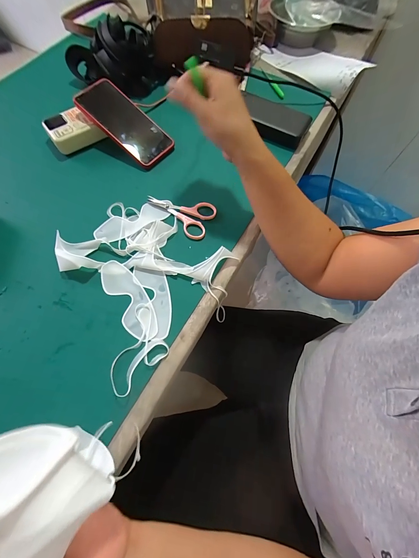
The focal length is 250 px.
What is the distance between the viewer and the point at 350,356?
26.1 cm

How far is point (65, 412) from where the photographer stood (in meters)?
0.285

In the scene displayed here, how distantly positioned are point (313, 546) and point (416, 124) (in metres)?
1.276

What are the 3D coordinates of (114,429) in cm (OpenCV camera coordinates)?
(-10.4, 16.6, 27.9)

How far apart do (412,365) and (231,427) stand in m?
0.348

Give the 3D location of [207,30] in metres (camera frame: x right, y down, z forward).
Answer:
(-0.004, -0.473, 0.482)

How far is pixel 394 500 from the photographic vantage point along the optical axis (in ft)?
0.578

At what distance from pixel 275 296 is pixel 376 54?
73.4 cm

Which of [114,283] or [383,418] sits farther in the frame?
[114,283]

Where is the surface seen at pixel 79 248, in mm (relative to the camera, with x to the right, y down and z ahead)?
(-190, -45, 371)

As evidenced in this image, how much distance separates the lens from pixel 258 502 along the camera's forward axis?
375mm

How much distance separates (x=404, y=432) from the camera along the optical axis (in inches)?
7.59

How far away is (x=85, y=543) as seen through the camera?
17.1cm

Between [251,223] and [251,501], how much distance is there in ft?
1.374

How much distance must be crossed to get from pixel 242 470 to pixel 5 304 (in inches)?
17.08

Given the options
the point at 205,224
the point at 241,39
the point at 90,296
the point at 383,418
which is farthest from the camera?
the point at 241,39

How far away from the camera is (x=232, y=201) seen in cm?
41.3

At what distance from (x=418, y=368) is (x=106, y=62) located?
65.5 cm

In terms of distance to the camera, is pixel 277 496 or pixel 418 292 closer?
pixel 418 292

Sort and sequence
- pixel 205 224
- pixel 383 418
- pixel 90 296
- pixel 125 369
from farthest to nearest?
1. pixel 205 224
2. pixel 90 296
3. pixel 125 369
4. pixel 383 418

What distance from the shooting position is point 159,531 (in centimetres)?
20.3

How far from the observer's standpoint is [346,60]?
55.7cm

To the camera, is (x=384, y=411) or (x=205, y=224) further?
(x=205, y=224)
